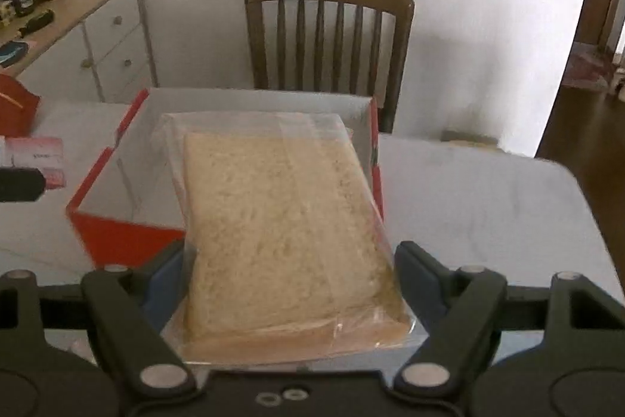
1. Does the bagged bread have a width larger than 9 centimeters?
No.
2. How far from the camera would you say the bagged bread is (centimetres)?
12.7 centimeters.
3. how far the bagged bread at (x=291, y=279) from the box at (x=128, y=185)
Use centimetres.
40.7 centimeters.
